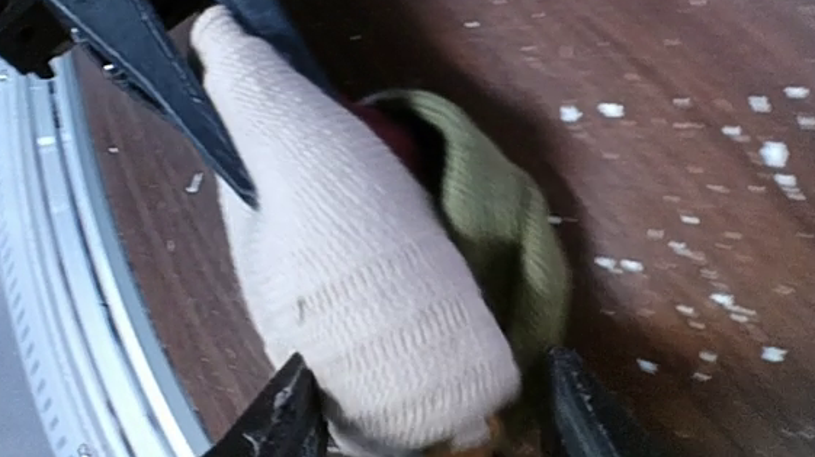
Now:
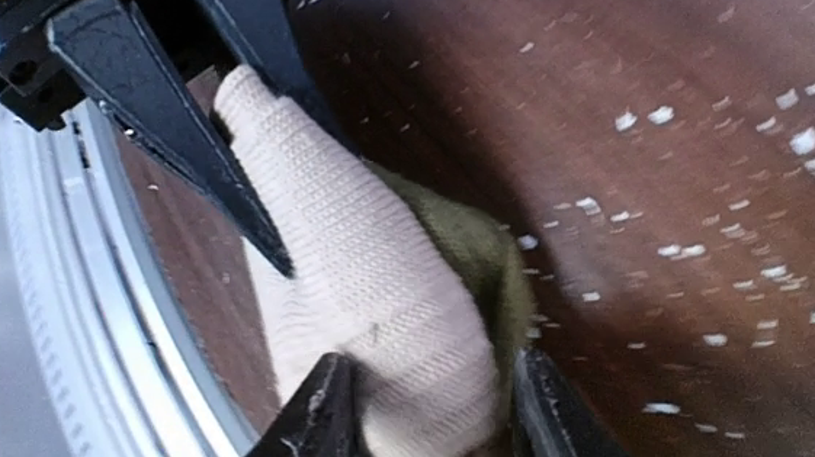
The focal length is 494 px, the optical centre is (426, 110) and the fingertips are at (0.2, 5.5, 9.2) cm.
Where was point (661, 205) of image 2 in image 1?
[599, 212]
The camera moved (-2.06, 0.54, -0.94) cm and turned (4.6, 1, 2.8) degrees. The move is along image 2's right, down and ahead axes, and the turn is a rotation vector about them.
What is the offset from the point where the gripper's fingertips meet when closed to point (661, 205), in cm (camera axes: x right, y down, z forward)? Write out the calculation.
Match in image 1: (599, 212)
Lens distortion: too large to triangulate
Estimated depth ≈ 11.4 cm
Right of the camera ≈ 6.0 cm
Down from the camera ≈ 2.4 cm
From the fingertips = (right, down, depth) - fingertips = (6.0, 2.4, 11.4) - (0.2, 5.5, 9.2) = (5.8, -3.1, 2.2) cm
Would closing now pinch that exact spot? no
